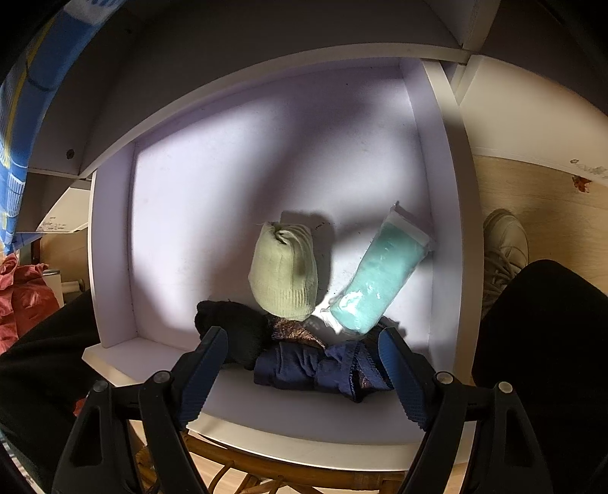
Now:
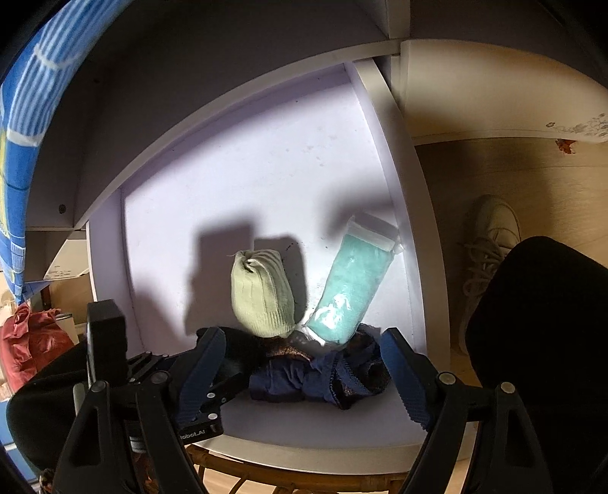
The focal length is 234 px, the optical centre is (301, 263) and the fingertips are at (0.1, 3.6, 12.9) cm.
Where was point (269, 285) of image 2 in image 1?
[301, 261]
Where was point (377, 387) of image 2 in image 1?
[390, 382]
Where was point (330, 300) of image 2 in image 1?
[361, 287]
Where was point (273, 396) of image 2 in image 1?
[281, 382]
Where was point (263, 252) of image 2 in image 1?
[295, 225]
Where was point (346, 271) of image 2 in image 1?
[382, 259]
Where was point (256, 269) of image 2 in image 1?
[290, 241]
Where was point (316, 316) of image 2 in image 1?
[342, 301]
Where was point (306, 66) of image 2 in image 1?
[373, 51]
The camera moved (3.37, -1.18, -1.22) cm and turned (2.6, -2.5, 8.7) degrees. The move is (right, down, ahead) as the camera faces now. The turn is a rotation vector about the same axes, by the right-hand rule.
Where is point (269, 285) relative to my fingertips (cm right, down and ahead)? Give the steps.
Match in image 1: (301, 261)
Lens distortion: small
With the camera's turn undone = (301, 261) rotated by (-2.6, 2.5, -8.7) degrees = (312, 271)
Shift in x = 312 − 269 = 43 px
Pixels from centre = 312 − 301 = 11 px
Depth = (focal length × move right − pixels from centre × move ahead) ÷ shift = (234 × 3.37 − 11 × (-1.22)) ÷ 43 = (788.58 − (-13.42)) ÷ 43 = 802 ÷ 43 = 18.7 cm
Right of the camera = (x − centre x) × depth ÷ focal length = (269 − 301) × 18.7 ÷ 234 = -2.6 cm
Down from the camera = (y − centre y) × depth ÷ focal length = (285 − 263) × 18.7 ÷ 234 = 1.8 cm
Offset = (right, down, depth) − fingertips = (-2.6, 1.8, 18.7) − (0.1, 3.6, 12.9) = (-2.7, -1.8, 5.8) cm
Between the fingers? no
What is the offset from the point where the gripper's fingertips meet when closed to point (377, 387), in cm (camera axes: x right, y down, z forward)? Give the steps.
Match in image 1: (390, 382)
Lens distortion: too large to triangulate
Depth by eye ≈ 16.7 cm
Right of the camera ≈ 6.3 cm
Down from the camera ≈ 10.3 cm
Offset = (right, down, depth) − fingertips = (6.3, 10.3, 16.7) − (0.1, 3.6, 12.9) = (6.2, 6.7, 3.8) cm
Between the fingers? no
